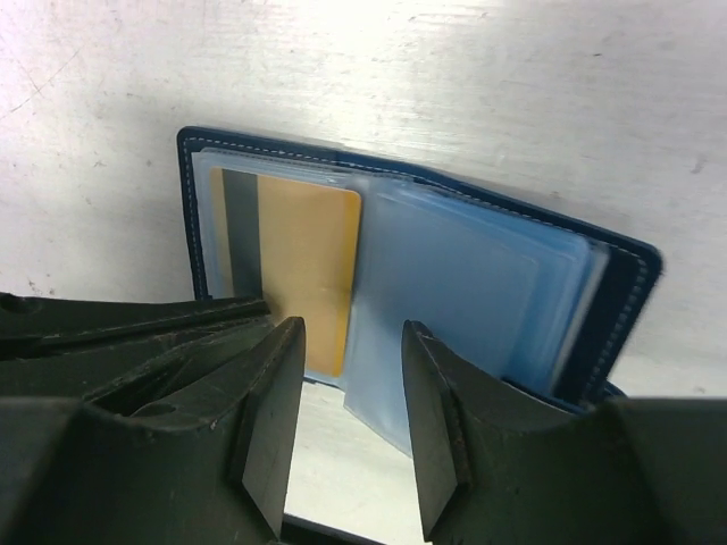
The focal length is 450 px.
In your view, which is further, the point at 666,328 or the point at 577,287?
the point at 666,328

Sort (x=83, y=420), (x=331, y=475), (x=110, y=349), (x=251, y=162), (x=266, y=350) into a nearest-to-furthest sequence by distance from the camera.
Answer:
(x=83, y=420) < (x=266, y=350) < (x=110, y=349) < (x=251, y=162) < (x=331, y=475)

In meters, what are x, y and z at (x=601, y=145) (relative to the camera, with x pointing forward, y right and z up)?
(0.129, 0.070, 0.036)

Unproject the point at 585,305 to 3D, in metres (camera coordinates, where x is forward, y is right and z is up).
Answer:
(0.120, 0.061, -0.010)

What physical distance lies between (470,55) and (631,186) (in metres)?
0.061

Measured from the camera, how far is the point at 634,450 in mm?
32

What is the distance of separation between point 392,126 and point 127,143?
0.104 meters

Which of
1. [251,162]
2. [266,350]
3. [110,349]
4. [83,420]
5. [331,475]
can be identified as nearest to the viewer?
[83,420]

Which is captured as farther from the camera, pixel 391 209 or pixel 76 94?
pixel 76 94

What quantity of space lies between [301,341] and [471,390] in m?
0.073

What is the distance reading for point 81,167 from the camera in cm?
18.2

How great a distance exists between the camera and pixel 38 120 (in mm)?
177

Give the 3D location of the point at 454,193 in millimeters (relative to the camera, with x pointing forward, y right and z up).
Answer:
(141, 30, 24)

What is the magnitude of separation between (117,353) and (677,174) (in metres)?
0.170

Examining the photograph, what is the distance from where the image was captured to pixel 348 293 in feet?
0.547

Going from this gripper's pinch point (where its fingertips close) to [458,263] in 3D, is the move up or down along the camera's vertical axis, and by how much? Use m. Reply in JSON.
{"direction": "up", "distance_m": 0.021}

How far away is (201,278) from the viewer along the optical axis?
18.4 cm

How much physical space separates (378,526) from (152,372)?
0.538 feet

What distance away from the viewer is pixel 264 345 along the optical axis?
0.374 feet

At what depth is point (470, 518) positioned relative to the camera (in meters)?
0.069

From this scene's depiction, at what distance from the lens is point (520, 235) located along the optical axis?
0.122m

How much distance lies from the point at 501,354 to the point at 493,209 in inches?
1.72

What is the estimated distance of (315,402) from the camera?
207 mm

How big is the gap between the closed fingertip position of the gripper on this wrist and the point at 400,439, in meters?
0.051

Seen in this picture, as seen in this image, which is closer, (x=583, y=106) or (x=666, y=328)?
(x=583, y=106)

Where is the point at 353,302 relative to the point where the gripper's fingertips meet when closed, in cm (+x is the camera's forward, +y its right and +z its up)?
(1.8, 0.0, 0.7)

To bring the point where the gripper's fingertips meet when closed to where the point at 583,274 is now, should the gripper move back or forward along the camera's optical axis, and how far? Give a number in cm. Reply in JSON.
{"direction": "back", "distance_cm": 3.3}
